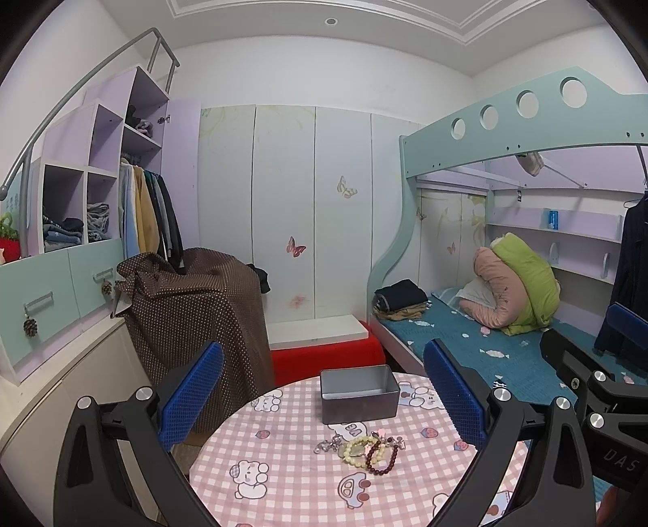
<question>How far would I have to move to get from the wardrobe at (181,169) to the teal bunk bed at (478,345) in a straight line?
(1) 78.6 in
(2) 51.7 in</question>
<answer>1</answer>
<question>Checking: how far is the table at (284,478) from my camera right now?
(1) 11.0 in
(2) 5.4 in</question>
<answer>1</answer>
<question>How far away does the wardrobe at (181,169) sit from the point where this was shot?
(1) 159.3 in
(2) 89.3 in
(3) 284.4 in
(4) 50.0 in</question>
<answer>4</answer>
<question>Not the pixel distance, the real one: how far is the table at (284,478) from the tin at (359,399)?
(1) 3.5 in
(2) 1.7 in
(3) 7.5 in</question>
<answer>3</answer>
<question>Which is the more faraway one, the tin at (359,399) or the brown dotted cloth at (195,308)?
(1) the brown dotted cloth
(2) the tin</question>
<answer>1</answer>
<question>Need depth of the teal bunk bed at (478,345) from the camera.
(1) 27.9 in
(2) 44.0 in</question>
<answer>2</answer>
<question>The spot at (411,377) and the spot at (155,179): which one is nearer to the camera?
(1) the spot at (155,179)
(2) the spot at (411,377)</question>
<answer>2</answer>
